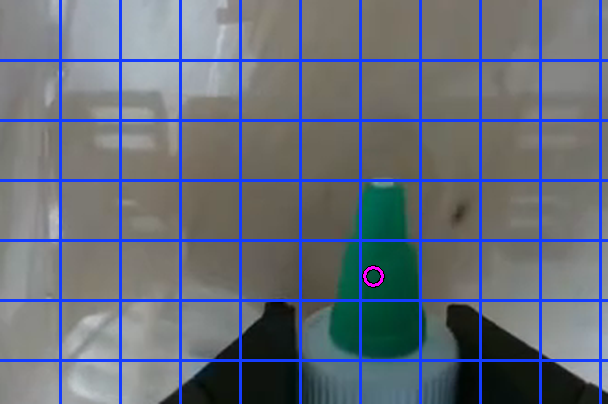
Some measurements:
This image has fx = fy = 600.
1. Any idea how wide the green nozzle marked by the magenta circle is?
0.4 inches.
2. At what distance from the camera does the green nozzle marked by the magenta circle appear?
3.4 inches.
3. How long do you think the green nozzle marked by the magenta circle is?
1.0 inches.
